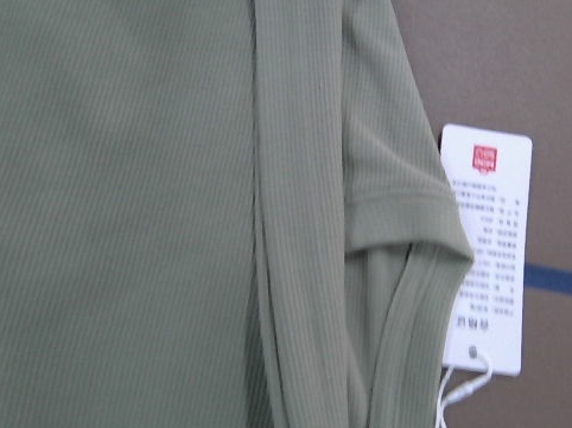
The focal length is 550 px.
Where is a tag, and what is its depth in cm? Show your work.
Pixel: (485, 164)
Edge pixels: (475, 369), (487, 130)
Apparent span = √((487 − 475)² + (369 − 130)²) = 239 px
True span ≈ 10.2 cm
Depth = focal length × true span / apparent span = 550 × 10.2 / 239 = 23.5 cm
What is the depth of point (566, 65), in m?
0.257
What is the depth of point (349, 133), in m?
0.230
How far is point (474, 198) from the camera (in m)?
0.235
